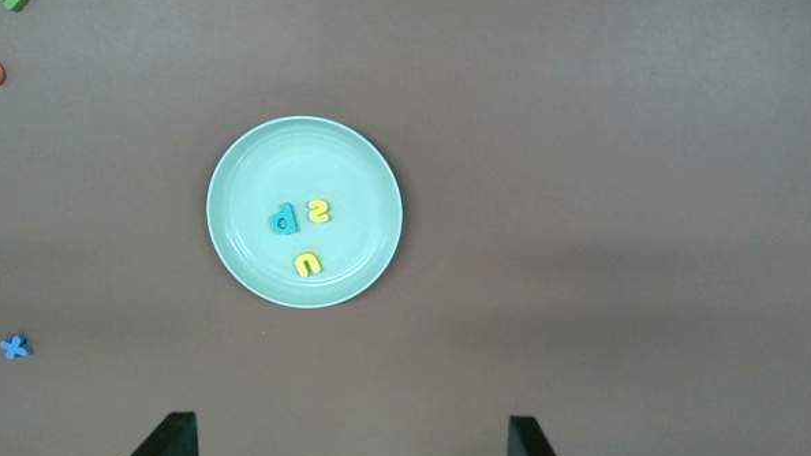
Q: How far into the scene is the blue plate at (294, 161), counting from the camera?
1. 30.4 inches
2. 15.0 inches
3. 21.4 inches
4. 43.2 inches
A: 3. 21.4 inches
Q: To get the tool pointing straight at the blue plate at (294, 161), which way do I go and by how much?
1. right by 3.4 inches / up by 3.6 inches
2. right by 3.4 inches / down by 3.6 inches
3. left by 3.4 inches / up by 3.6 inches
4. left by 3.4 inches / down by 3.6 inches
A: 3. left by 3.4 inches / up by 3.6 inches
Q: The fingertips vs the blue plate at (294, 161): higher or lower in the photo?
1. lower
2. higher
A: 1. lower
